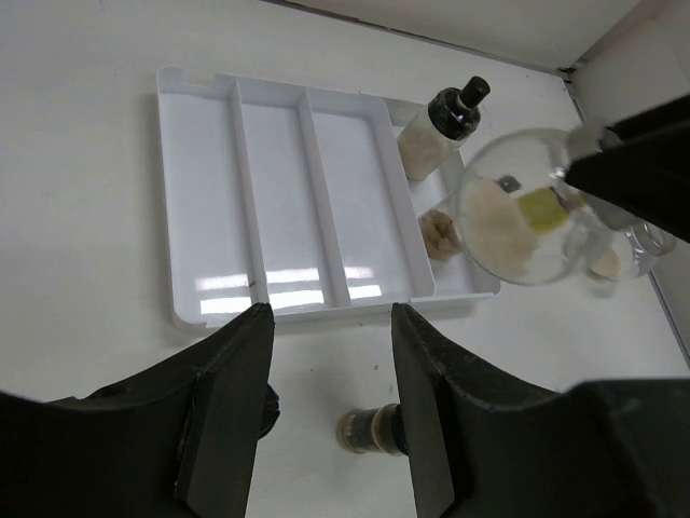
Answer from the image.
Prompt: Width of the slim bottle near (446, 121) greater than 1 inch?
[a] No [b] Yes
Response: [b]

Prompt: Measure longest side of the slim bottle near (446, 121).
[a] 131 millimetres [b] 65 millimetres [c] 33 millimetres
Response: [a]

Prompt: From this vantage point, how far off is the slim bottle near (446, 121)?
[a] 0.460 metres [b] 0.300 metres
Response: [a]

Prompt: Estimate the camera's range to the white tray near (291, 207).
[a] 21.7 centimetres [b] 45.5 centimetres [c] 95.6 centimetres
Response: [b]

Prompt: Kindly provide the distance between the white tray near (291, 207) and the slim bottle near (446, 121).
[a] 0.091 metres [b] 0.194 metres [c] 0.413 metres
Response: [b]

